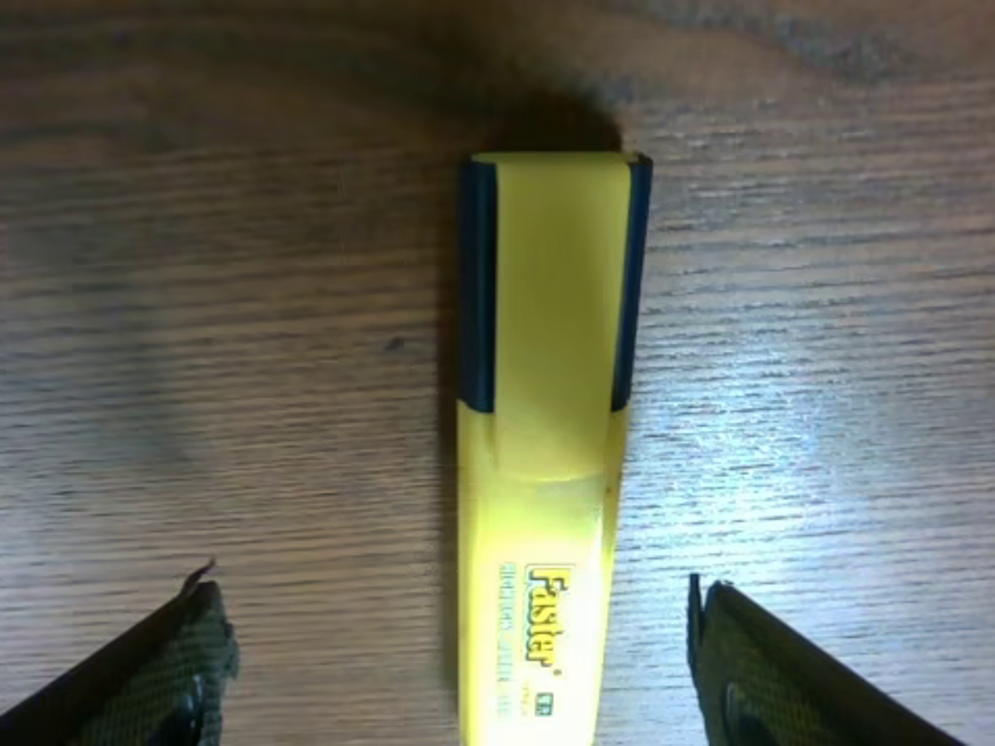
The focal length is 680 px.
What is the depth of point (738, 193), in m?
0.095
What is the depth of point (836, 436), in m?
0.112
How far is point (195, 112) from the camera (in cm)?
9.0
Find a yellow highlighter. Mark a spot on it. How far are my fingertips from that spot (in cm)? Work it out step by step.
Where the fingertips would meet: at (463, 617), depth ≈ 9.5 cm
Yellow highlighter: at (556, 206), depth ≈ 8.0 cm
Ahead = object depth - fingertip depth = 8.0 - 9.5 = -1.5 cm
Right of the fingertips ≈ 1.1 cm
Down from the fingertips ≈ -5.4 cm
Distance = √(ahead² + right² + down²) = √((-1.5)² + 1.1² + (-5.4)²) = 5.7 cm
